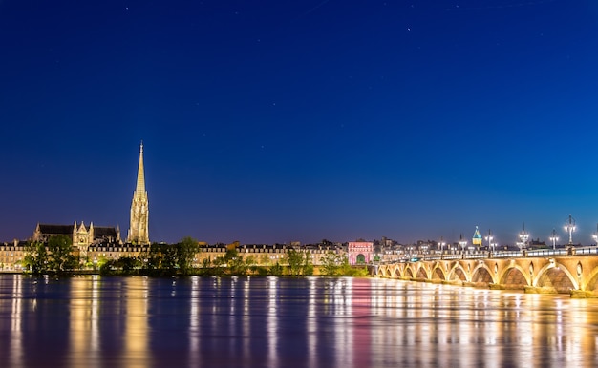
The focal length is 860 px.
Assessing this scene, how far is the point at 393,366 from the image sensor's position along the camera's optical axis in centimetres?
2873

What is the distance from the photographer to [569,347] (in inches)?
1346

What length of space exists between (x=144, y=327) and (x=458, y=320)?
56.7 feet

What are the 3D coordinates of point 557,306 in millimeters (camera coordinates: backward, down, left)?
(-60219, 8624, -18155)

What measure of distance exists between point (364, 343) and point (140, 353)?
939cm

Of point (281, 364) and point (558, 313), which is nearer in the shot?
point (281, 364)

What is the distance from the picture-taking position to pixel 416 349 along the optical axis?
3347 cm

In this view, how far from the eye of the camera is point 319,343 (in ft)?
120

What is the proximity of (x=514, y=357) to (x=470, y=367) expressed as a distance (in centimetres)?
348

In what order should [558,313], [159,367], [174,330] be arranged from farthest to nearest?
[558,313]
[174,330]
[159,367]

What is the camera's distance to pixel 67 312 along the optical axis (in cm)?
5706

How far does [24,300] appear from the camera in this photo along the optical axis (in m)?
74.8

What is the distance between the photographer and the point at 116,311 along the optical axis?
57.4 meters

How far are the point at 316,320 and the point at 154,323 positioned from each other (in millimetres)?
9605

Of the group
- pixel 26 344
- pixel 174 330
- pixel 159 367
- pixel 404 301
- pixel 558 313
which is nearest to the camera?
pixel 159 367

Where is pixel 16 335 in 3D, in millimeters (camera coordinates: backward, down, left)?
(-40188, 7099, 13235)

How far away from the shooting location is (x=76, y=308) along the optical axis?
6181 cm

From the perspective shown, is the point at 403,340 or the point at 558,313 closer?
the point at 403,340

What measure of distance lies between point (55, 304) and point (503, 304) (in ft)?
114

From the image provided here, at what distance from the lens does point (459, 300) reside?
7219 cm

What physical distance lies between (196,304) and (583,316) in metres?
30.9

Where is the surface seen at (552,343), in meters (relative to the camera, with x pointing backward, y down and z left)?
(-35.62, 6.65, -10.54)
